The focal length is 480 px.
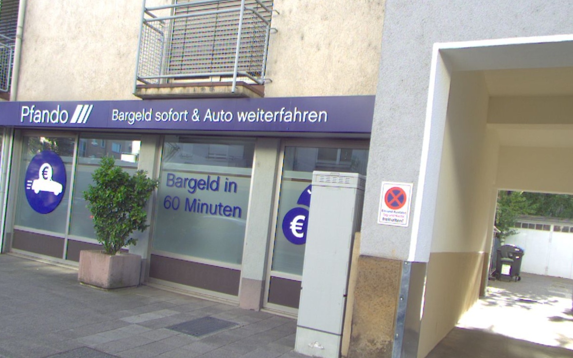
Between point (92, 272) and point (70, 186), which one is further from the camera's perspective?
point (70, 186)

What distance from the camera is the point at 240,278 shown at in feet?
23.0

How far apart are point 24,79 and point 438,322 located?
28.9 ft

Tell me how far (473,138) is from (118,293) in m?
5.90

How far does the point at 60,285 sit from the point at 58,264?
74.6 inches

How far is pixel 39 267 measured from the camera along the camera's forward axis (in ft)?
27.4

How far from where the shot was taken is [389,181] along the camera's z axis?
15.5 ft

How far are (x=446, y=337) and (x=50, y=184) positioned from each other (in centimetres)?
755

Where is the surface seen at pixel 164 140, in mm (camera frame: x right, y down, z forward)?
(-2032, -614, 7987)

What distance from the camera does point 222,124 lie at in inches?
268

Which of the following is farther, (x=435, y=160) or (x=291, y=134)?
(x=291, y=134)

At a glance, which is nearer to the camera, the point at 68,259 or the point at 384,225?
the point at 384,225

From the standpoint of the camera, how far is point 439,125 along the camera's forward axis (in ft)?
15.6

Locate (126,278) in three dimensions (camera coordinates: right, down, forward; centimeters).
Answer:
(-247, 147, 718)

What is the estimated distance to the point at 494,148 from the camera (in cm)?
1184

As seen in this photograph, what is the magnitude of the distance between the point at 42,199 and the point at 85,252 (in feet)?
5.14

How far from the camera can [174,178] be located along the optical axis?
7.79 metres

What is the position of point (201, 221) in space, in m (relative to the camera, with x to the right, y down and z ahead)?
(-1.36, 0.66, 7.57)

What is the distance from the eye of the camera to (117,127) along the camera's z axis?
25.3 feet

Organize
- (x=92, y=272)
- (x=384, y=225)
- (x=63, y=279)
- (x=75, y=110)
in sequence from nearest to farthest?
1. (x=384, y=225)
2. (x=92, y=272)
3. (x=63, y=279)
4. (x=75, y=110)

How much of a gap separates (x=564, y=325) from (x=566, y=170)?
4974mm

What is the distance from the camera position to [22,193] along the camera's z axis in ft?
31.5

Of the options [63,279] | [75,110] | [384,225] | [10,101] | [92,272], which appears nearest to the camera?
[384,225]
